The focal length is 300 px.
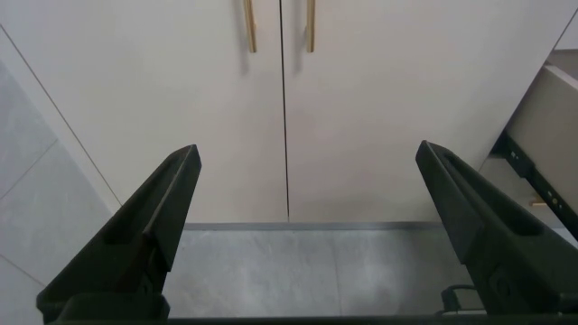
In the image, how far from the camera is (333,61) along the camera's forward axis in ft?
1.441

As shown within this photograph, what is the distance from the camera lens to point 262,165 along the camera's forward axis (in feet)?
1.983

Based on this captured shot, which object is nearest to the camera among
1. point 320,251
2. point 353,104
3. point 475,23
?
point 475,23

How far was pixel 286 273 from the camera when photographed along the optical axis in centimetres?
79.2

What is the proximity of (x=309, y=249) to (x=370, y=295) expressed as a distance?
20.5cm

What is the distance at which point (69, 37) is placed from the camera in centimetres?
40.6

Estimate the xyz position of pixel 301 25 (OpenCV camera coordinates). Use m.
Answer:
(0.017, -0.192, 0.400)

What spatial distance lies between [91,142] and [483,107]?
2.362ft

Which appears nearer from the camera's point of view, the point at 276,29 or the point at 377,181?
the point at 276,29

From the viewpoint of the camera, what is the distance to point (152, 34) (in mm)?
406

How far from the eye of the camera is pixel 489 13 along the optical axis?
0.389 meters

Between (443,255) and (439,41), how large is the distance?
617mm

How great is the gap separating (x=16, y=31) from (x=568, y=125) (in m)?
0.805

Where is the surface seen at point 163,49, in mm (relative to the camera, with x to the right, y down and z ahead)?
(-184, -170, 422)

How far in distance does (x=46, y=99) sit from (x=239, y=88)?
328 mm

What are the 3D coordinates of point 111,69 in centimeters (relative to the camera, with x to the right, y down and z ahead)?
(-27.4, -14.7, 44.4)

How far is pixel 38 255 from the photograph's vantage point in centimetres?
50.0

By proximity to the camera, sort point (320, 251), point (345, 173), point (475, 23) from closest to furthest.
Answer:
point (475, 23), point (345, 173), point (320, 251)

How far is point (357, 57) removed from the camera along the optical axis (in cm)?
43.4

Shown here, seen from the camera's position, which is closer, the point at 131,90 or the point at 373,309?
the point at 131,90

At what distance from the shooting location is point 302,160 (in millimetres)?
592

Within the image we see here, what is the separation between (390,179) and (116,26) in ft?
1.856

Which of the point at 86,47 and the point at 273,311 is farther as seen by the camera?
the point at 273,311
